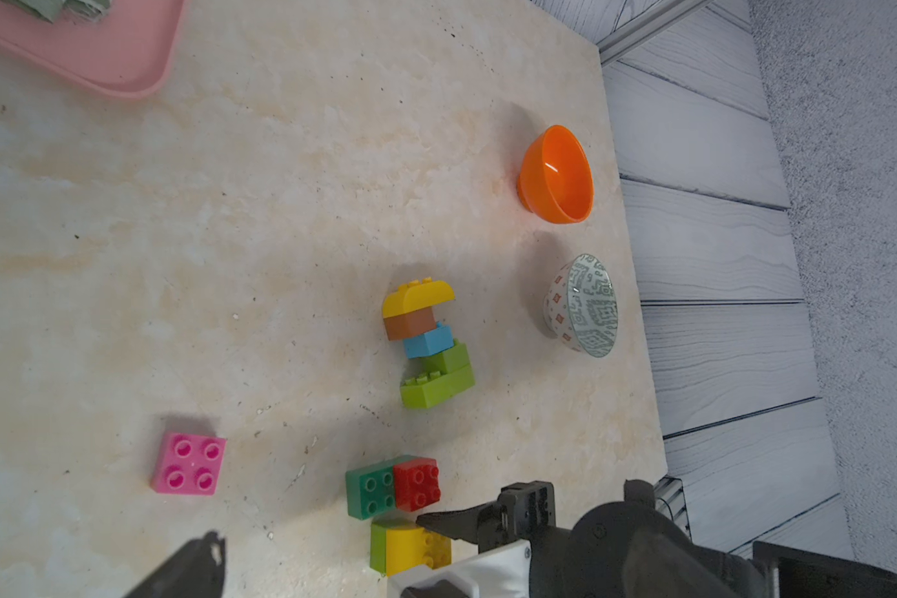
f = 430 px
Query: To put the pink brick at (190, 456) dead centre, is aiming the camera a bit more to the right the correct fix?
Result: no
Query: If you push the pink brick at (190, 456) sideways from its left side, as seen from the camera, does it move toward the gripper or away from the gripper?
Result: toward the gripper
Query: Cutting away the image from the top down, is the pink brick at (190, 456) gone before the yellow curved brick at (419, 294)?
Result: no
